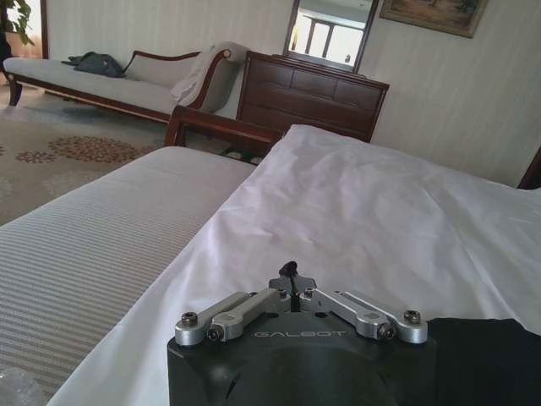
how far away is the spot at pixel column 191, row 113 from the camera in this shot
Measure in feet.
Roughly 4.6 ft
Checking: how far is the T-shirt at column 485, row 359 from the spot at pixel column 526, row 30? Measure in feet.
Roughly 11.4 ft
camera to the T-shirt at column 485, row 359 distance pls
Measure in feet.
Roughly 1.0 ft
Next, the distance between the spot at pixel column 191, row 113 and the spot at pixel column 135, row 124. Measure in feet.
Roughly 6.6 ft
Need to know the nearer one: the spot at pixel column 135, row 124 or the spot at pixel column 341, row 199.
The spot at pixel column 341, row 199
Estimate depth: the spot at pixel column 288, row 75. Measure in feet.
Roughly 8.8 ft
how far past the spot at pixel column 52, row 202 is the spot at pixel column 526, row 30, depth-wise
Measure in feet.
Roughly 6.5 ft
